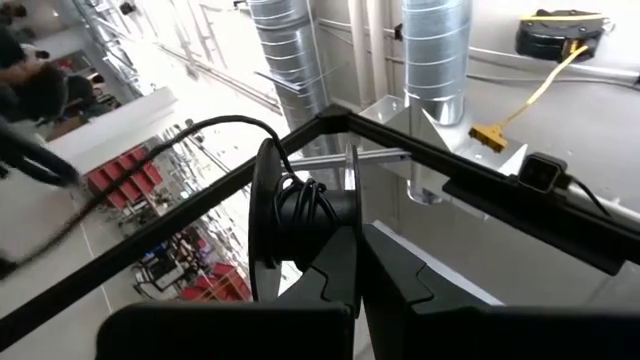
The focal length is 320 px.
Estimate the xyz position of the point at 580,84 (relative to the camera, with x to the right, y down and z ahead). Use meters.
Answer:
(1.211, -0.460, 1.499)

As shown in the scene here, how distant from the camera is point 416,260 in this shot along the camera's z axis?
0.246 ft

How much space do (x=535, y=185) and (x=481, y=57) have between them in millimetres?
1620

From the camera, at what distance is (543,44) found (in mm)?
1270

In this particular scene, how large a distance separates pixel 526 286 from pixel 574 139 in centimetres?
151.4

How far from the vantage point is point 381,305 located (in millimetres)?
73

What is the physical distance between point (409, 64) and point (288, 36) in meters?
1.282

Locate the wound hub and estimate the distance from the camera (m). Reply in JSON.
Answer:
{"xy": [304, 216], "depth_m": 0.124}

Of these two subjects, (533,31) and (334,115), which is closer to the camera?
(334,115)

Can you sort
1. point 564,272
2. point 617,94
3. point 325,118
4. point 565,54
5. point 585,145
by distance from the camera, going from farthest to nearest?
point 564,272
point 585,145
point 617,94
point 565,54
point 325,118

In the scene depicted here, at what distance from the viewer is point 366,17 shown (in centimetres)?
219.7

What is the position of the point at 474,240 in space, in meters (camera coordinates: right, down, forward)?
(1.344, 0.509, 2.840)

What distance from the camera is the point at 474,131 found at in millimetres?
956

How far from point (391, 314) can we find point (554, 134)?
6.868ft

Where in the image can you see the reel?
(352, 204)

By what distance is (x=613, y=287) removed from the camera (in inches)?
81.52

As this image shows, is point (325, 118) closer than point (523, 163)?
No

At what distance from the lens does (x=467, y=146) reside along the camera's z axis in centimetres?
173.3

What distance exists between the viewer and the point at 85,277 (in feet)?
1.716
